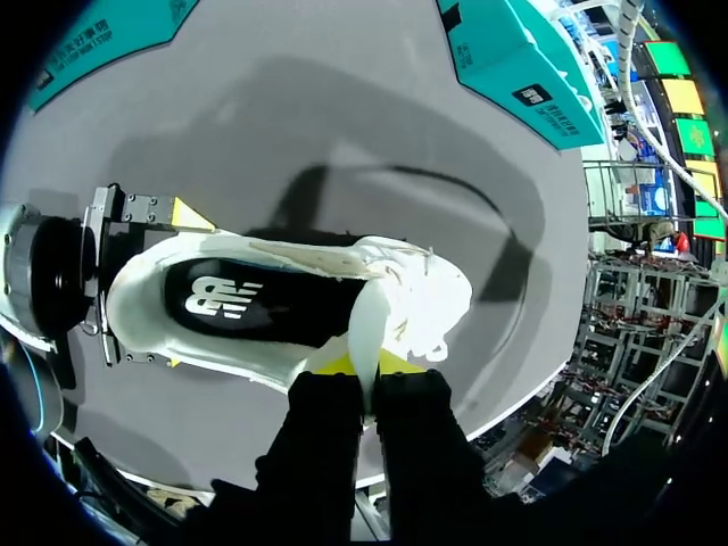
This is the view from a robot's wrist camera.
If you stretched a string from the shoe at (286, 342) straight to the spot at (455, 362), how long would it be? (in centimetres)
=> 23.9 centimetres
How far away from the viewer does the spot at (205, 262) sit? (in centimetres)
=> 14.4 centimetres
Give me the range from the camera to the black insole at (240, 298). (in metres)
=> 0.158 metres
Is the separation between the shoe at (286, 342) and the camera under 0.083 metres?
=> no
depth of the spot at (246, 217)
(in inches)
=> 7.4 inches
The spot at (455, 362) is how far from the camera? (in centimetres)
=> 30.3 centimetres
